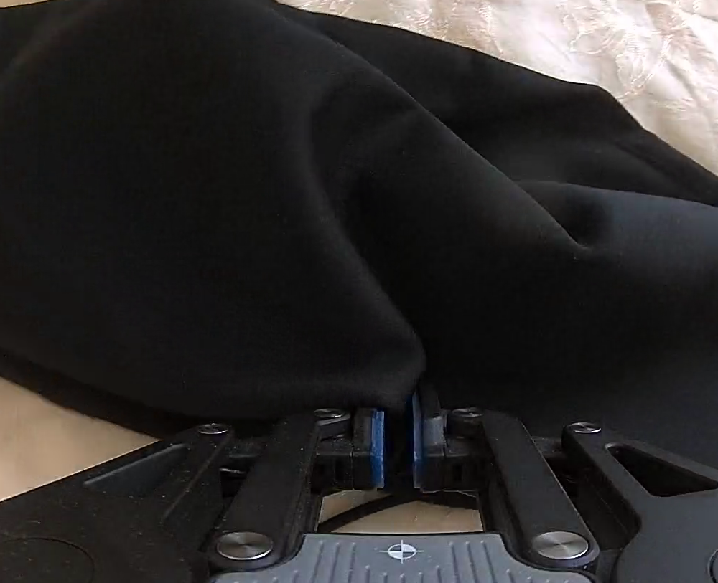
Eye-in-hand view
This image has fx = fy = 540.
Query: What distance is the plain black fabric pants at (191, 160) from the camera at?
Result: 4.8 inches.
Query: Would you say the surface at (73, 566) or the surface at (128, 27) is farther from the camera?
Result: That would be the surface at (128, 27).
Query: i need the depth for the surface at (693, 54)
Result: It's roughly 6.9 inches from the lens.
